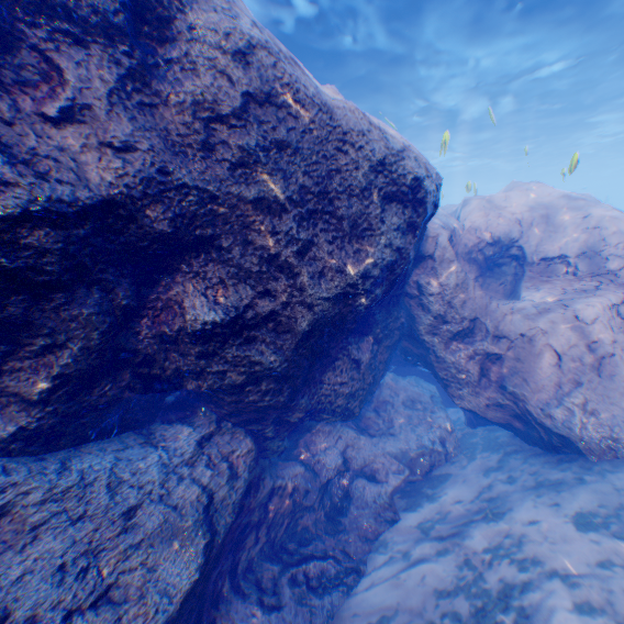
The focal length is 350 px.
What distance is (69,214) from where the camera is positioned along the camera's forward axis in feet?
9.78

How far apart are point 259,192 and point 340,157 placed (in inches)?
46.6

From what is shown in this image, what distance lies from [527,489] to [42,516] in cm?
654

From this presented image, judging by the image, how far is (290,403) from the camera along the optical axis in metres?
5.53

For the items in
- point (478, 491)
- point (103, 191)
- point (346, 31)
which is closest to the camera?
point (103, 191)

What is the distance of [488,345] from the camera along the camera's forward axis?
7030 mm

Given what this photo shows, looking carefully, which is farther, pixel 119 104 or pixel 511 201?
pixel 511 201

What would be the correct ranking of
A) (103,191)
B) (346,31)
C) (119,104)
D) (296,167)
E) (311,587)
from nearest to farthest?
(103,191) → (119,104) → (296,167) → (311,587) → (346,31)

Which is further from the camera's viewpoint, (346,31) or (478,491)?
(346,31)

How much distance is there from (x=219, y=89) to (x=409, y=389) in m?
8.28

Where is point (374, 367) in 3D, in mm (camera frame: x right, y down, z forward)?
(1262, 1101, 7053)

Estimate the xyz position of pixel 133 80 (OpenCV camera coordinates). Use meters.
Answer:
(-1.75, -2.29, 3.46)

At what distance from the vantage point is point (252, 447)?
544 cm

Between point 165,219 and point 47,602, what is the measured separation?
361cm

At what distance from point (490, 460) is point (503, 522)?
6.76ft

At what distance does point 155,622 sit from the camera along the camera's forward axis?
3.65 meters

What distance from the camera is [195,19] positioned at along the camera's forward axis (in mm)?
3576

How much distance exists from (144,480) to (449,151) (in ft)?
110

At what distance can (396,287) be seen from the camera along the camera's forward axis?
614 cm

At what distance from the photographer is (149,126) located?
3506 mm

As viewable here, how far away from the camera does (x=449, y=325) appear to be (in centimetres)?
702

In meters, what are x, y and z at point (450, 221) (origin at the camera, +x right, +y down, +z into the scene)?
(3.63, -2.37, 8.90)

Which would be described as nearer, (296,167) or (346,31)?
(296,167)
